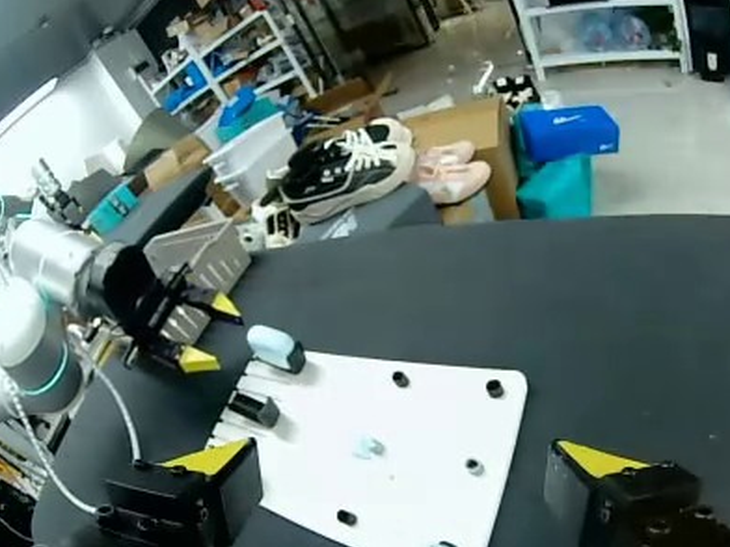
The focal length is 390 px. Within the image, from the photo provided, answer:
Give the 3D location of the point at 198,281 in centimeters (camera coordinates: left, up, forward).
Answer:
(24.7, -0.9, 54.4)

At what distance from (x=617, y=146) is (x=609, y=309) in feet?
3.720

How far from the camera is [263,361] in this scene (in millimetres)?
414

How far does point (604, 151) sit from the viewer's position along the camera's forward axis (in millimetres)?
1106

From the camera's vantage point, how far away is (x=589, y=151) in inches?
44.04

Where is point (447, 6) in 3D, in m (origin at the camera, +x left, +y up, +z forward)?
(-1.047, 3.804, 4.526)

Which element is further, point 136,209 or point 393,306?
point 136,209

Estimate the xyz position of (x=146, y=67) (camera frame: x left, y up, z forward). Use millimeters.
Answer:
(2972, 2771, 4144)

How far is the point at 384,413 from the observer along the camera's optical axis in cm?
30.0

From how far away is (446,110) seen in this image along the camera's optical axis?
1.346 meters

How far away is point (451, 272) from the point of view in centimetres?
39.0

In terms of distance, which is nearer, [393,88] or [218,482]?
[218,482]

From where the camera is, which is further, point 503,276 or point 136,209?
point 136,209

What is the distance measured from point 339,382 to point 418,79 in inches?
146.04

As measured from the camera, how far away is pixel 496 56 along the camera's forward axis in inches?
122.97

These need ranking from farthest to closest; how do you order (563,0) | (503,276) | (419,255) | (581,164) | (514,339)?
(563,0) → (581,164) → (419,255) → (503,276) → (514,339)

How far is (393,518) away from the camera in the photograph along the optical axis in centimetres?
23.4

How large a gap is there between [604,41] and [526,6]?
630mm

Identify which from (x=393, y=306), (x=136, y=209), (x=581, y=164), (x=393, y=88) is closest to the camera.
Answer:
(x=393, y=306)

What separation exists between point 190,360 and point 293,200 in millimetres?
538

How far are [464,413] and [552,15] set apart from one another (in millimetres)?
3109

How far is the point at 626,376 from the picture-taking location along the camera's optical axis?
0.228 m

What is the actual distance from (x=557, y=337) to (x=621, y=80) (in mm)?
2742
